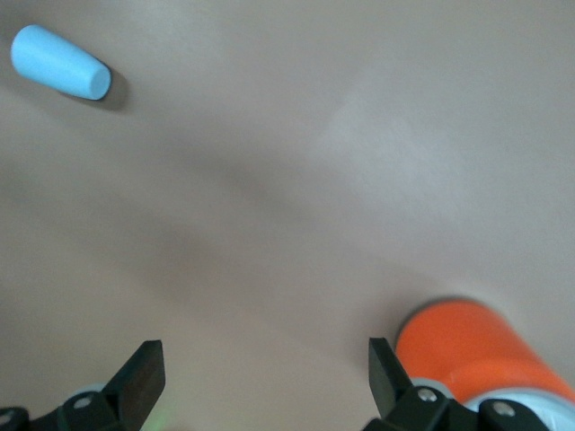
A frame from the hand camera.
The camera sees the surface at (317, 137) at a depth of 51.8 cm.
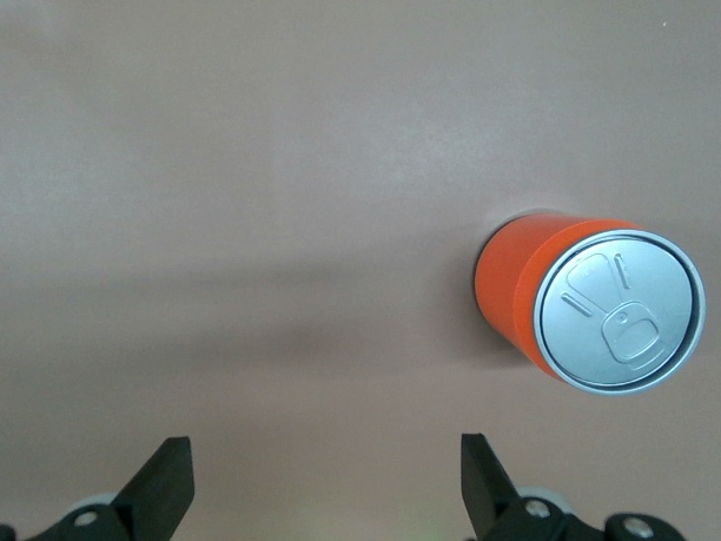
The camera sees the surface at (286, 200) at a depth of 62.4 cm.
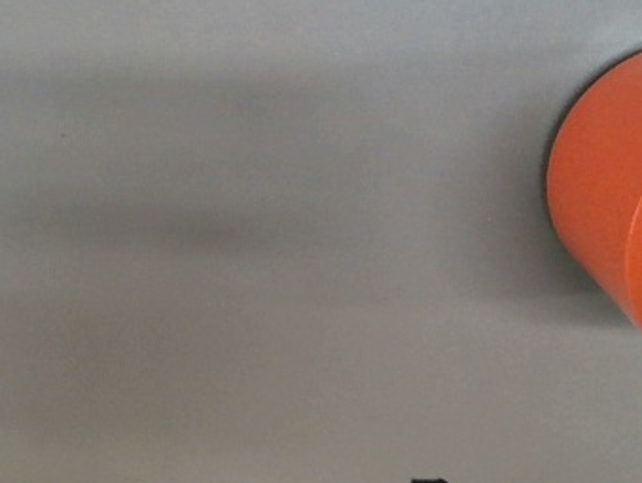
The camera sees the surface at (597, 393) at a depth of 60.7 cm.
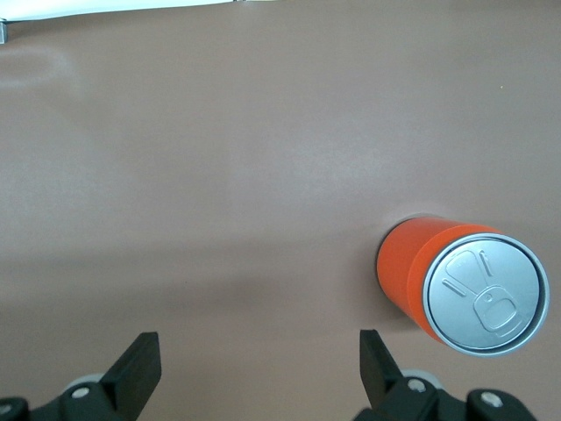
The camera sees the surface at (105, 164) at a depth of 64.7 cm.
